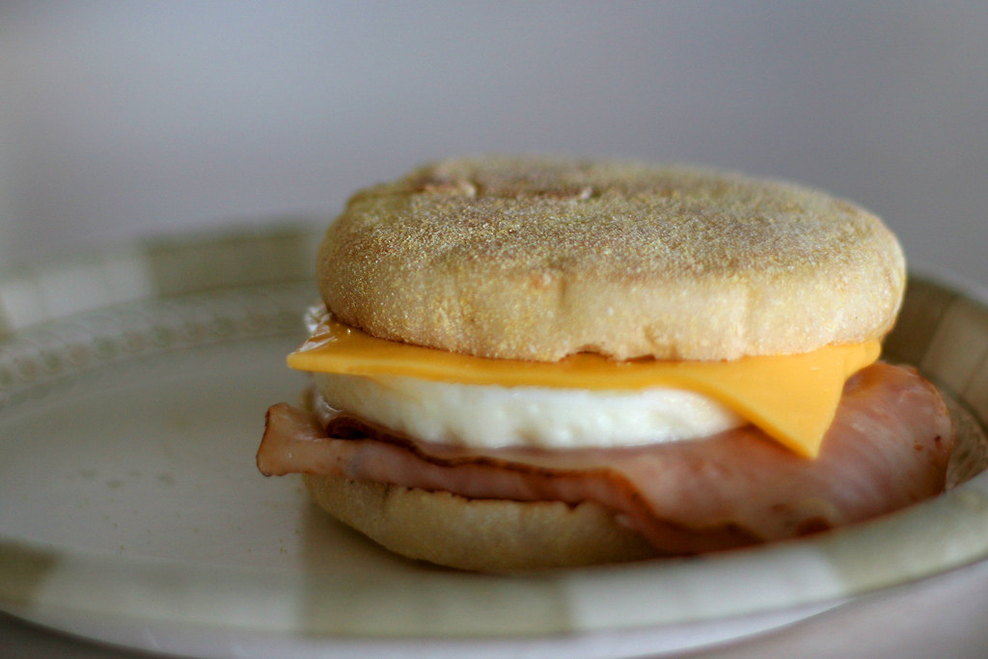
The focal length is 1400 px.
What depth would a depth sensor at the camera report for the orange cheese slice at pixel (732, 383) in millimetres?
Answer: 215 millimetres.
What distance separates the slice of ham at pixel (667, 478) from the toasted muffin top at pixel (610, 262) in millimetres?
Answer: 34 millimetres.
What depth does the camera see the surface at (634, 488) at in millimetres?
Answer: 212 millimetres.
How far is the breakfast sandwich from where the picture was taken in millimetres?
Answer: 217 millimetres.
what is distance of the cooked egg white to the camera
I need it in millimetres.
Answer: 220 millimetres.
